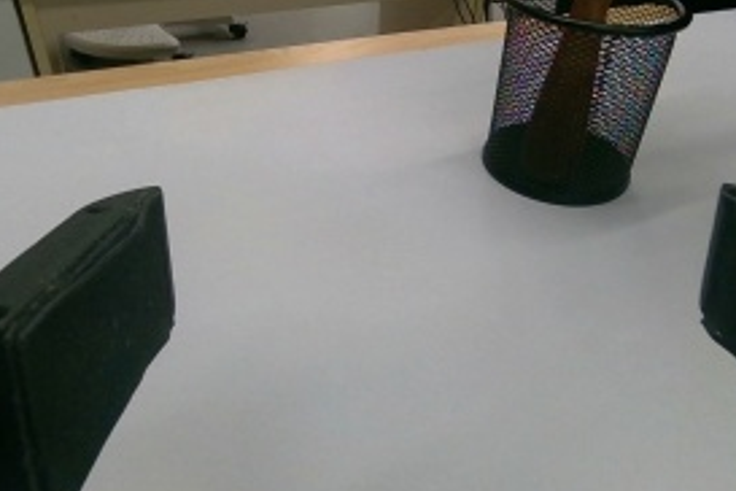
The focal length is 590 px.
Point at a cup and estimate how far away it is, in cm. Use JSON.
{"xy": [626, 41], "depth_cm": 26.0}
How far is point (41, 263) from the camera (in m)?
0.069
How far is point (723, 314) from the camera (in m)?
0.089
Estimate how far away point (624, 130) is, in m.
0.289
